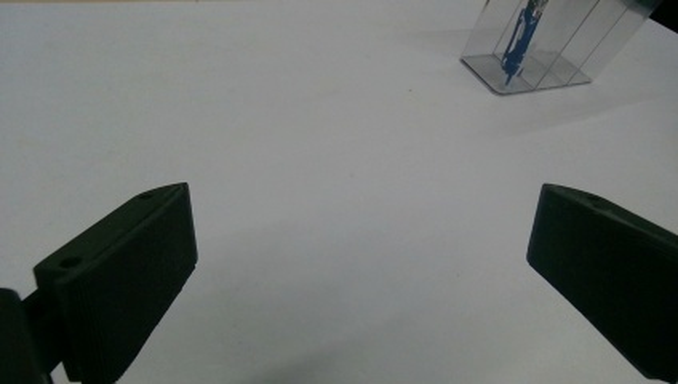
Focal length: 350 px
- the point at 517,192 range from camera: 220 mm.
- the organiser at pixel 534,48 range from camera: 260 mm.
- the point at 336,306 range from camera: 154 mm.
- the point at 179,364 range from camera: 130 mm.
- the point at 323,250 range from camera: 171 mm.
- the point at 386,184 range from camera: 206 mm.
